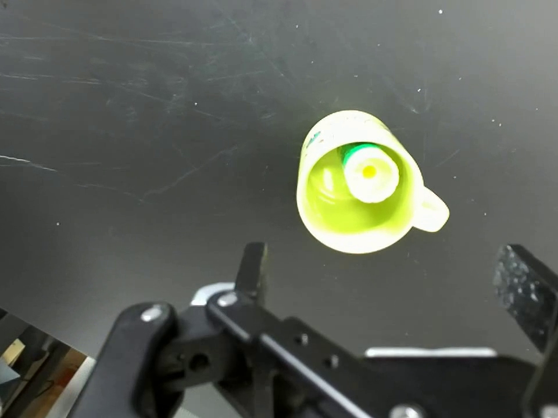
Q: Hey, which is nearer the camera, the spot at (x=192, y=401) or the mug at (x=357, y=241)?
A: mug at (x=357, y=241)
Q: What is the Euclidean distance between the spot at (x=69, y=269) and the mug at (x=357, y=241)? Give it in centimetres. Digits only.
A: 30.3
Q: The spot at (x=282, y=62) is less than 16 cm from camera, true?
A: no
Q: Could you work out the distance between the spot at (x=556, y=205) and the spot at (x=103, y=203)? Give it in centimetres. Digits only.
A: 42.0
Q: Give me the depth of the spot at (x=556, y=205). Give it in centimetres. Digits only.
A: 38.0
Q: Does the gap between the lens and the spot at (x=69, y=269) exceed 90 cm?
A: no
